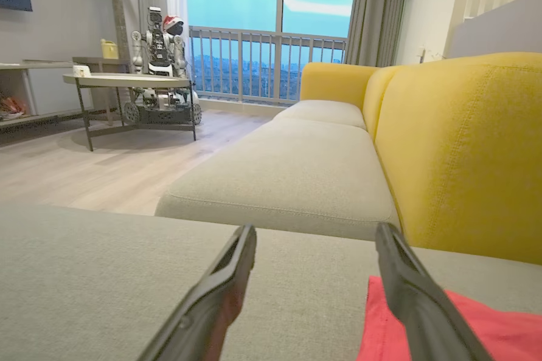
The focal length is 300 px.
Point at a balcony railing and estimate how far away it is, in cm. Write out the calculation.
Location: (250, 62)
Edge pixels: (263, 101), (268, 32)
Span in the image = √((268 − 263)² + (101 − 32)²) = 69 px
Physical span ≈ 84.2 cm
Distance from the camera = focal length × physical span ÷ span in the image = 300 × 84.2 ÷ 69 = 366.1 cm
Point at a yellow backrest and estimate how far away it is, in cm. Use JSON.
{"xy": [503, 122], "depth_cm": 48.6}
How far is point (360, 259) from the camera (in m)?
0.411
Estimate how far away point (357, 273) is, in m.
0.379
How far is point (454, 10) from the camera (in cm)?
154.1
